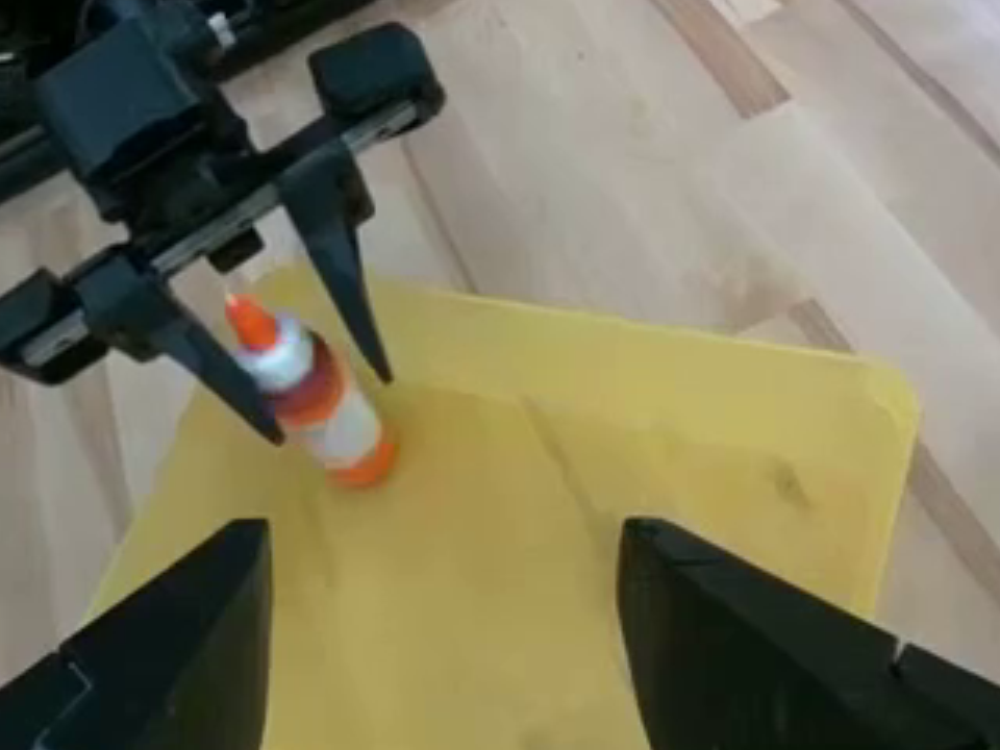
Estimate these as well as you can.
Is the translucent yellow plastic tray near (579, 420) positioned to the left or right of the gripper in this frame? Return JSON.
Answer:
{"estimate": "right"}
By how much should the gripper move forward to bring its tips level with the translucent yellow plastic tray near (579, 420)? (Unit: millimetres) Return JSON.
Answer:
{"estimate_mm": 289}
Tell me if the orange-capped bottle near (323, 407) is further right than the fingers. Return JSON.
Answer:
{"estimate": false}
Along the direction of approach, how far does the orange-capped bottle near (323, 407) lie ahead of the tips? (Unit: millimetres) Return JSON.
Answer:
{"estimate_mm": 260}
